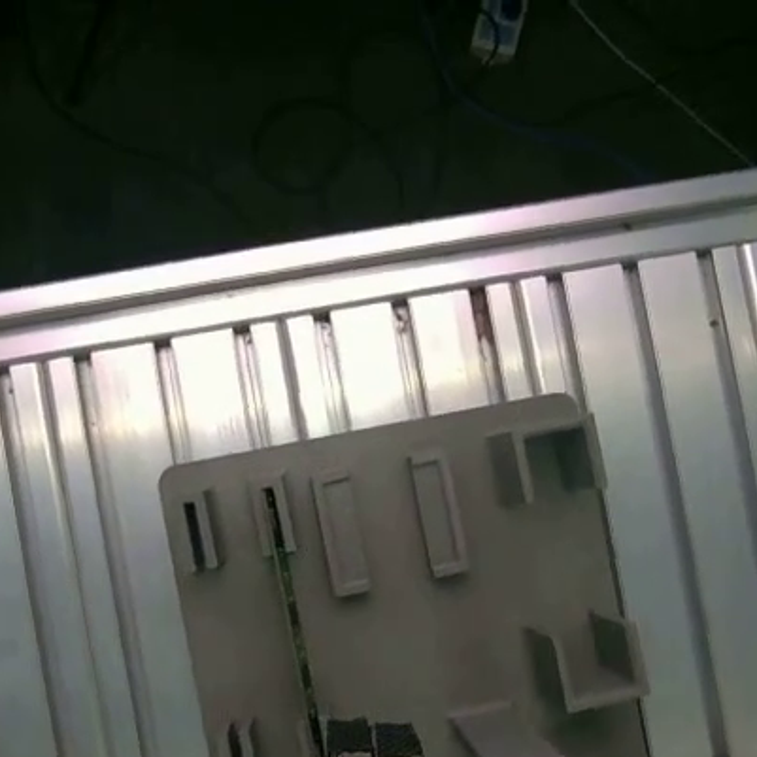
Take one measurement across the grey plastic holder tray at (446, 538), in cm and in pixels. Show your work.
True span ≈ 20.6 cm
Opposite edges: (198, 686), (617, 607)
Apparent span = √((617 − 198)² + (686 − 607)²) = 426 px
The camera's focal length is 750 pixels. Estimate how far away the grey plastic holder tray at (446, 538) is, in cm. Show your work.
Depth = focal length × true span ÷ apparent span = 750 × 20.6 ÷ 426 = 36.3 cm
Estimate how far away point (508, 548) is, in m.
0.361
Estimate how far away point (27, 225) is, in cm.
117.5
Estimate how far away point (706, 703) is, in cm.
37.1
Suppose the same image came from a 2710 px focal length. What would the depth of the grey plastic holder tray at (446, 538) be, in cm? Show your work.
Depth = focal length × true span ÷ apparent span = 2710 × 20.6 ÷ 426 = 131.0 cm
